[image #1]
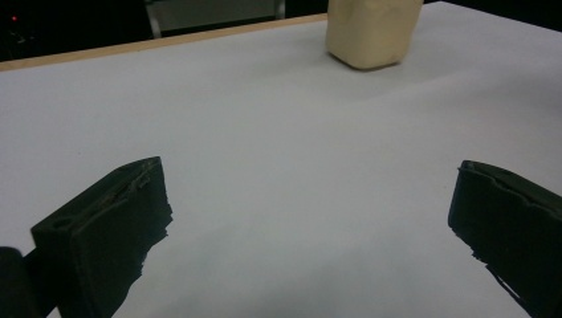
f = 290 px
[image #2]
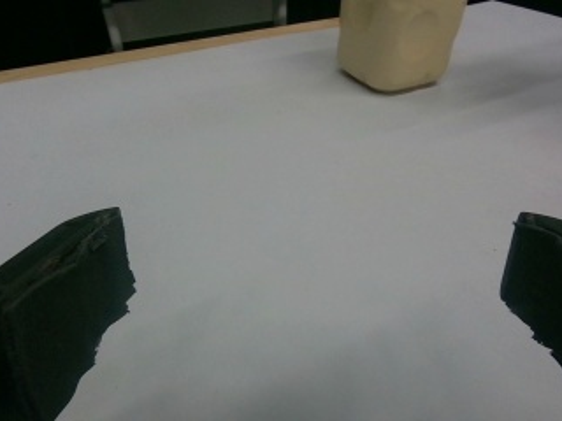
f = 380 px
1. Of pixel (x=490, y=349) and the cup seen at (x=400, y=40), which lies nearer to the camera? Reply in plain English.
Pixel (x=490, y=349), I think.
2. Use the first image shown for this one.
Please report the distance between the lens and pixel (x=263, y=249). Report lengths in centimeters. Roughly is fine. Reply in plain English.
It's 16 cm away.
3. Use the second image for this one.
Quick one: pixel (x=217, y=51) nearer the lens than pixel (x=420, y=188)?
no
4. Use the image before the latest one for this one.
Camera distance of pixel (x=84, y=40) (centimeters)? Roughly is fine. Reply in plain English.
I'd say 149 cm.
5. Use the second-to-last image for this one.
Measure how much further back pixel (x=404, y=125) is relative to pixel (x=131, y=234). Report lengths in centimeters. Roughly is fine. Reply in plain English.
About 19 cm.
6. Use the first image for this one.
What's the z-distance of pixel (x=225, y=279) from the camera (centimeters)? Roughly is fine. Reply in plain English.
15 cm or so.
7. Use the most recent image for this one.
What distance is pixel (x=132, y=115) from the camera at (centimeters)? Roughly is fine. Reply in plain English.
I'd estimate 31 cm.
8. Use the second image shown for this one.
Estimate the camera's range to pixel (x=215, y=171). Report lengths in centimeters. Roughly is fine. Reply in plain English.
Approximately 25 cm.
